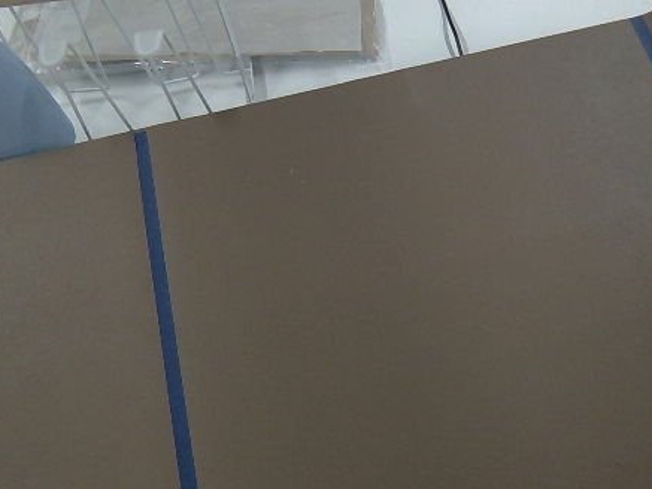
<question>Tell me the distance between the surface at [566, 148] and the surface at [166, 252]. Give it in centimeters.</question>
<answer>~30.1 cm</answer>
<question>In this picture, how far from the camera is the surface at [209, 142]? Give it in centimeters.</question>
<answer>~53.5 cm</answer>
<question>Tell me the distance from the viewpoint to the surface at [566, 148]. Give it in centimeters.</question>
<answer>~50.5 cm</answer>
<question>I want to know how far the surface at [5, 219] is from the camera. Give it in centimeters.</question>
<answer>~52.4 cm</answer>
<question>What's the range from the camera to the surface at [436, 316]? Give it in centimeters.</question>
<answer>~46.3 cm</answer>
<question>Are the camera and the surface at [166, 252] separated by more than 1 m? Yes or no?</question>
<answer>No</answer>
